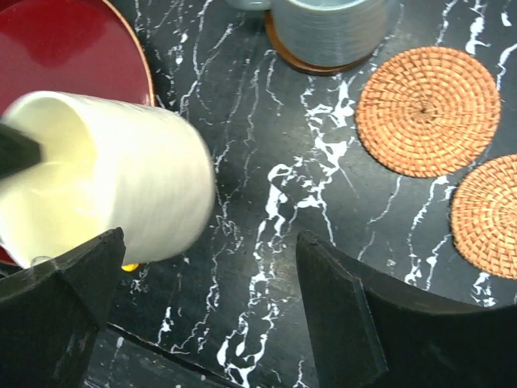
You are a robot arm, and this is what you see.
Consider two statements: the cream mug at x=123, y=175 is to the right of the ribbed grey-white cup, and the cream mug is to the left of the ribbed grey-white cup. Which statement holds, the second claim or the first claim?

The second claim.

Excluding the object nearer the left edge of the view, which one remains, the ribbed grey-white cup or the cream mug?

The ribbed grey-white cup.

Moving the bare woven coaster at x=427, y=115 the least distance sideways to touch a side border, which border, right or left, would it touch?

Right.

